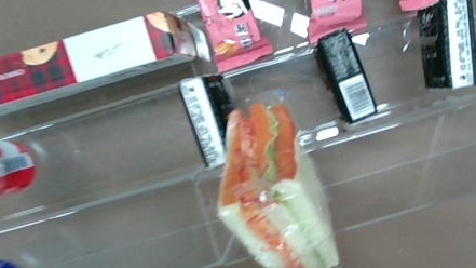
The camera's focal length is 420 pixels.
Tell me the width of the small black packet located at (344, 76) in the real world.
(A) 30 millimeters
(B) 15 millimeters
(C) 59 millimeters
A
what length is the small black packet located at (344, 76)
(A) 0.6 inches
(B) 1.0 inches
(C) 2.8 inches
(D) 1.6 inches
C
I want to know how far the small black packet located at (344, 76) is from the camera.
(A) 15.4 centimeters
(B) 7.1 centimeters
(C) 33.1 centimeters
C
